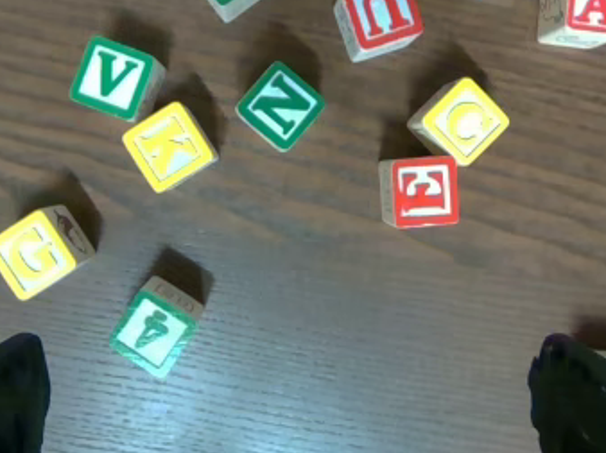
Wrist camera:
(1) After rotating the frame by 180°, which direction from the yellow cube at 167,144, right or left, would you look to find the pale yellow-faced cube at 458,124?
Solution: Left
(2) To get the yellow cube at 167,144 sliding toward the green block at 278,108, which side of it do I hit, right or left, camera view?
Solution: Left
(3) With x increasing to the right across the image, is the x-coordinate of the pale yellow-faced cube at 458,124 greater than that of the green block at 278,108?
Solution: Yes
